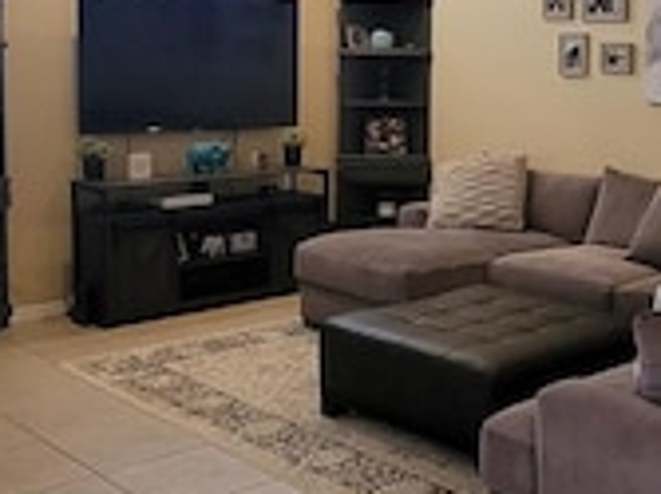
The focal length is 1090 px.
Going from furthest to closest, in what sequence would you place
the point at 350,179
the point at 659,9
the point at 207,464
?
the point at 350,179 > the point at 659,9 > the point at 207,464

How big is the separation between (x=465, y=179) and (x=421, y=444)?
7.27 feet

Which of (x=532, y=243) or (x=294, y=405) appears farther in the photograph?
(x=532, y=243)

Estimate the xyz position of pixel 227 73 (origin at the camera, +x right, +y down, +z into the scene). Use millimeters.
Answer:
(-540, -979, 6130)

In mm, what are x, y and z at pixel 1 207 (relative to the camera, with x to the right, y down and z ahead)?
(-1519, -204, 5438)

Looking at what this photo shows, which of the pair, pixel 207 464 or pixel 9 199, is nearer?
pixel 207 464

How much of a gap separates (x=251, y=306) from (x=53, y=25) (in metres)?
1.78

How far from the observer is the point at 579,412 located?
261 cm

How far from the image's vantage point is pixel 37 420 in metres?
4.27

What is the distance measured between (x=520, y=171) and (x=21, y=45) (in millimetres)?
2620

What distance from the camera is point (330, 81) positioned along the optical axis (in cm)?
669

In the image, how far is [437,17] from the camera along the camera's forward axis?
649 cm

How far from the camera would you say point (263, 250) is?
618cm

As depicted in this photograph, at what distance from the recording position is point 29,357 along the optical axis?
515 cm

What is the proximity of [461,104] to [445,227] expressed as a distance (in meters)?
1.03

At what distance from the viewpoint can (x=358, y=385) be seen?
4.03 m

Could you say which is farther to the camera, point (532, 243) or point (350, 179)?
point (350, 179)

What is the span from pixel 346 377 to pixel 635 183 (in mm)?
2046

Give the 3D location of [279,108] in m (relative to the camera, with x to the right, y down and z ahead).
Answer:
(-0.27, -0.81, 6.37)

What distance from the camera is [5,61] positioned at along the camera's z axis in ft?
18.3

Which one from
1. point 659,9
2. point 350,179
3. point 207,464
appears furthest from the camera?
point 350,179

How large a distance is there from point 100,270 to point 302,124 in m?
1.62

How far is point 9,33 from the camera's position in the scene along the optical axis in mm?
5589
